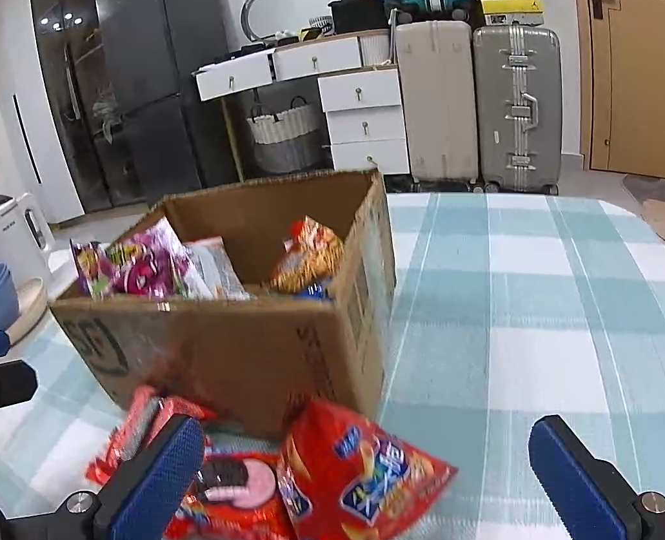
Which is further off, the teal checked tablecloth @ column 542, row 314 or the red cookie pack @ column 233, row 495?
The teal checked tablecloth.

At what distance from the camera does the red chip bag @ column 362, row 488 appear? I need it in m.
0.152 m.

Is distance camera to pixel column 466, row 137 smaller than 1 m?
No.

Of the two, pixel column 642, row 501 and pixel column 302, row 82, which is closest to the camera?
Pixel column 642, row 501.

Compute the depth of pixel column 118, row 338 in camera coordinates. I need it in m.
0.224 m.

Camera-wise, pixel column 402, row 279 or pixel column 133, row 290, which is closer?
Pixel column 133, row 290.

How far into the scene is pixel column 68, row 439, counting from the camera? I need it in m.
0.269 m.

